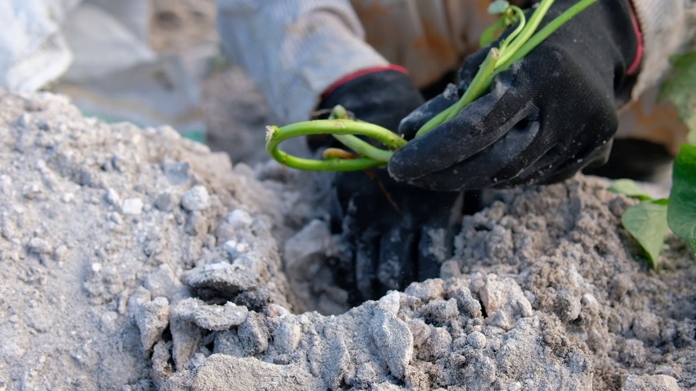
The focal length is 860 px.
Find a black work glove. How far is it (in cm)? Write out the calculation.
Position in the image: (381, 216)
Endpoints: (373, 72), (396, 287)
Size in the image = √((396 − 373)² + (287 − 72)²) = 216 px
Physical size ≈ 19.1 cm
Depth = focal length × physical size ÷ size in the image = 860 × 19.1 ÷ 216 = 76.0 cm
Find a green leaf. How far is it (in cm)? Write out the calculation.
Position in the image: (648, 227)
Endpoints: (644, 201), (654, 267)
Size in the image = √((654 − 644)² + (267 − 201)²) = 67 px
Physical size ≈ 5.5 cm
Depth = focal length × physical size ÷ size in the image = 860 × 5.5 ÷ 67 = 70.6 cm
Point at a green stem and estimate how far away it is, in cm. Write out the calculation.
Position in the image: (340, 131)
Endpoints: (266, 142), (404, 145)
Size in the image = √((404 − 266)² + (145 − 142)²) = 138 px
Physical size ≈ 10.9 cm
Depth = focal length × physical size ÷ size in the image = 860 × 10.9 ÷ 138 = 67.9 cm
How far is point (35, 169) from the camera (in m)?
0.717
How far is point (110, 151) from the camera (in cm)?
74.6
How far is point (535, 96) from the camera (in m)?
0.669
